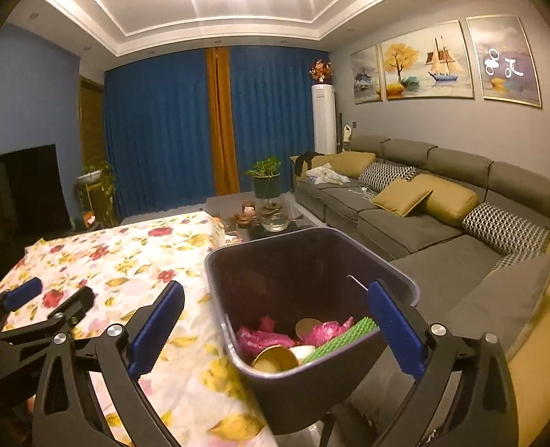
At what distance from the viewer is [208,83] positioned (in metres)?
2.745

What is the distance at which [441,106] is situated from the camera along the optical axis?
1.472m

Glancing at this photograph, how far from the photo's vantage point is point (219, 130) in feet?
9.960

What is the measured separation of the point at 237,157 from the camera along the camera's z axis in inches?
128.21

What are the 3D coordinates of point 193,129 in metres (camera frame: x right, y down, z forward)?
(-1.202, -1.374, 2.932)

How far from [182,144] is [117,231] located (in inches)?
109.53

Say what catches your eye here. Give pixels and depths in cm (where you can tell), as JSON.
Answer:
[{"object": "green foam net sleeve", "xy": [343, 338]}, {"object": "dark purple bin", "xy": [313, 246], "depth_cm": 39.9}, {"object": "floral-clothed table", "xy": [132, 260], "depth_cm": 42.5}, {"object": "gold-lined cup", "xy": [275, 358]}, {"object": "grey sofa", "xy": [403, 229], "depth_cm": 127.0}, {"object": "low tea table", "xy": [229, 205], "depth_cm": 188.3}]

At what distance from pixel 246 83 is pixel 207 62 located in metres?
0.707

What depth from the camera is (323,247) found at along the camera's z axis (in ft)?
1.312

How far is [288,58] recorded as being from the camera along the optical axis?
2.877 m

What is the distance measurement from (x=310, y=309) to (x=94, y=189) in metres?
2.468

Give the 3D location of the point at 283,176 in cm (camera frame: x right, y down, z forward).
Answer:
(13.5, -75.4, 351.6)

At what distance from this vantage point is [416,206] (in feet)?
4.708

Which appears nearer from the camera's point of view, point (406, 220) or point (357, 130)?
point (406, 220)

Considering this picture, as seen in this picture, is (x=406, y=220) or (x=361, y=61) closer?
(x=406, y=220)

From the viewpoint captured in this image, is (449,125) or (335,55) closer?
(449,125)

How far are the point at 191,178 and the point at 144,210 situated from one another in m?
0.916

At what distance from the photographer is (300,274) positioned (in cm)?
40.2
